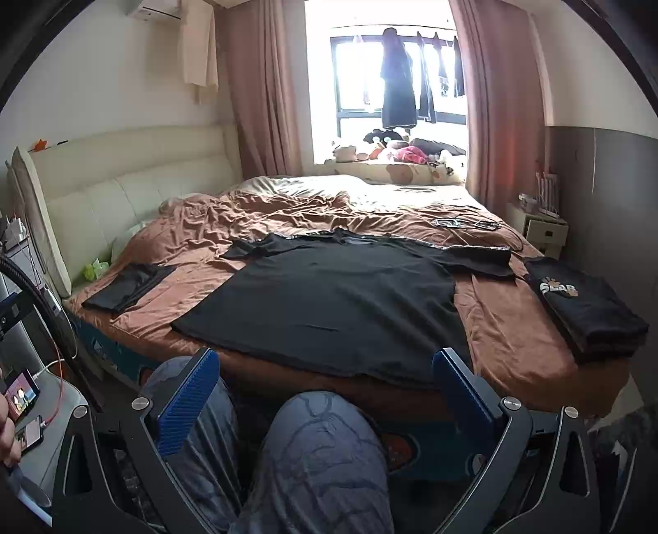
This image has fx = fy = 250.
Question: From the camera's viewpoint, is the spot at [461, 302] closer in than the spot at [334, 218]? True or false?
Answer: true

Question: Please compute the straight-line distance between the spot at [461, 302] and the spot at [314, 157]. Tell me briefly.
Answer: Best guess: 178.1 centimeters.

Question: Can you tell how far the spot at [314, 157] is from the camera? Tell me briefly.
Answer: I'd say 190.3 centimeters.

